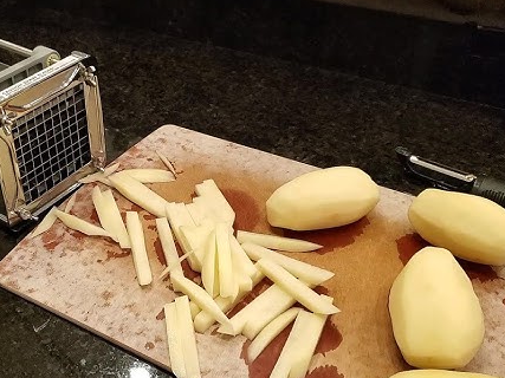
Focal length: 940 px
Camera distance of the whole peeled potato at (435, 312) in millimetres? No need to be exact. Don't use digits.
Six hundred eighty-two millimetres

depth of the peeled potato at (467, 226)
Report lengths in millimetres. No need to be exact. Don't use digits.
Seven hundred fifty-four millimetres

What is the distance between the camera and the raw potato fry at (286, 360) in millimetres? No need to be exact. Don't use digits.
Six hundred ninety-one millimetres

